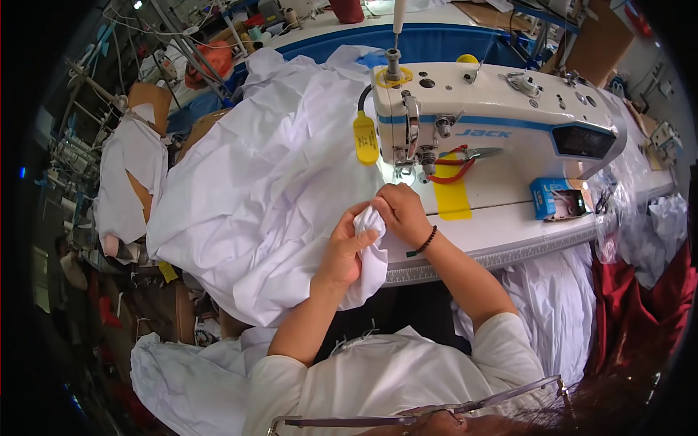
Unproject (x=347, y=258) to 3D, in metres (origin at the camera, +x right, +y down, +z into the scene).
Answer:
(-0.024, 0.058, 0.301)

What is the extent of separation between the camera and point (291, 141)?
1.604ft

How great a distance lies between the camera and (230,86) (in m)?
0.708

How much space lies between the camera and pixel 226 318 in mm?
566

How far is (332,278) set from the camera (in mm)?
305

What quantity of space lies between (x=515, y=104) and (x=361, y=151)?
0.633 feet

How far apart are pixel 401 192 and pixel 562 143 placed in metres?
0.265

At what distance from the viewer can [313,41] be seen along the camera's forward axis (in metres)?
0.667

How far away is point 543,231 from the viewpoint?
347 mm

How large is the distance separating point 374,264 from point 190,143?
0.772 meters

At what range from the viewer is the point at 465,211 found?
38.9 centimetres

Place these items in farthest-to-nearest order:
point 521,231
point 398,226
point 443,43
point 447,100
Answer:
1. point 443,43
2. point 521,231
3. point 398,226
4. point 447,100

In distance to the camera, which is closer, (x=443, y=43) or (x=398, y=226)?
(x=398, y=226)

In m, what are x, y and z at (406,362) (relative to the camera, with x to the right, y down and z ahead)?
(0.058, 0.208, 0.265)

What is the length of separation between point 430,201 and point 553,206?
0.851 feet

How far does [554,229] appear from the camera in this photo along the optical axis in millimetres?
345

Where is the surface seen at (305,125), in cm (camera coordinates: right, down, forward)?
(-14.5, -21.9, 49.9)

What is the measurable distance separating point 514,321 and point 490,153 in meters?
0.333

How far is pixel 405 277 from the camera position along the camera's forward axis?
14.96 inches

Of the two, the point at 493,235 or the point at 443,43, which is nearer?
the point at 493,235

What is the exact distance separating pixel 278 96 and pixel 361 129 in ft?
1.542

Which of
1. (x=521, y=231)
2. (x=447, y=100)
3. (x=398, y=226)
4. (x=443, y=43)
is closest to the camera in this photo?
(x=447, y=100)
